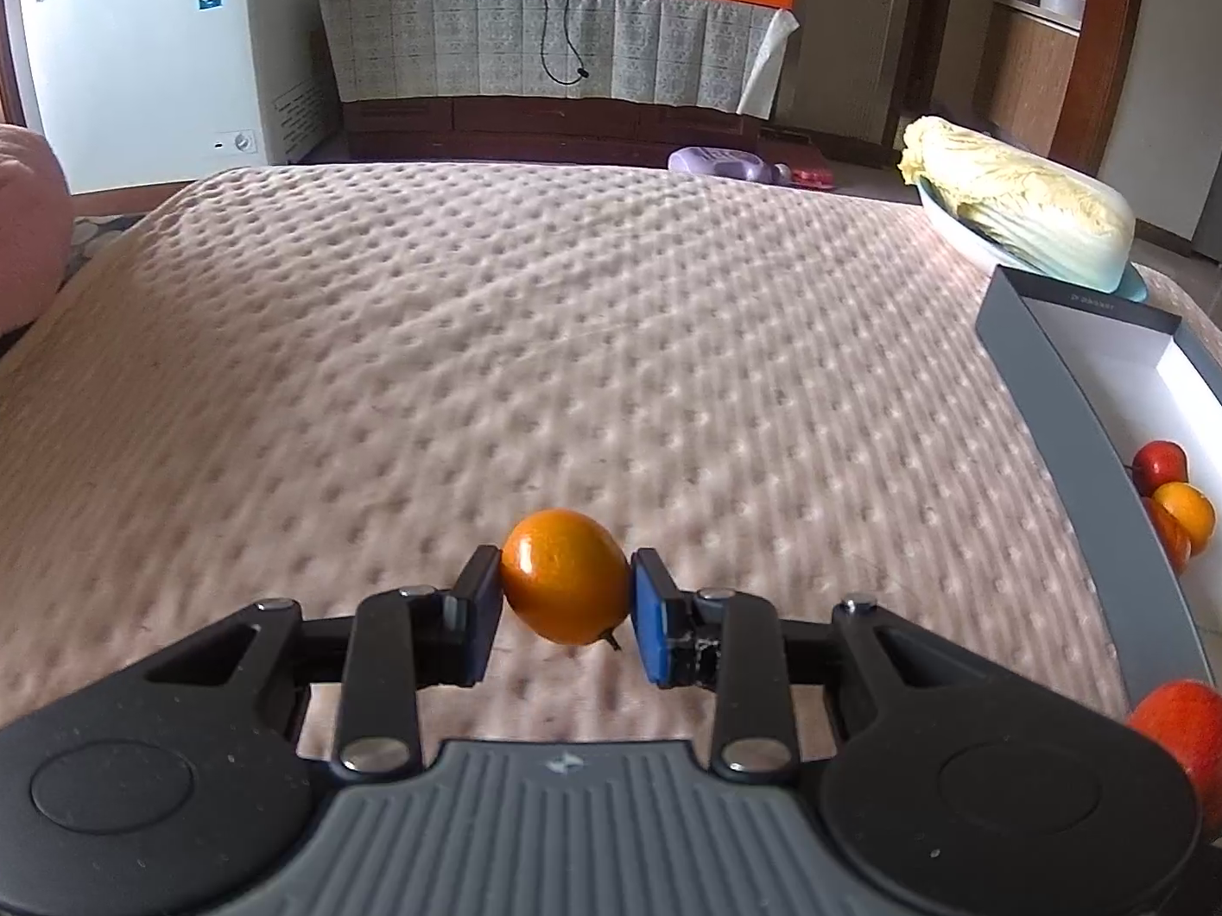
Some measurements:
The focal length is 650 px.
Measured across, the orange fruit @ column 566, row 578 comes to 3 centimetres.
Measured from the camera, the closer of the orange fruit @ column 566, row 578 and the white chest freezer is the orange fruit.
A string stretched from the orange fruit @ column 566, row 578 to the white chest freezer @ column 173, row 21 would measure 179 centimetres.
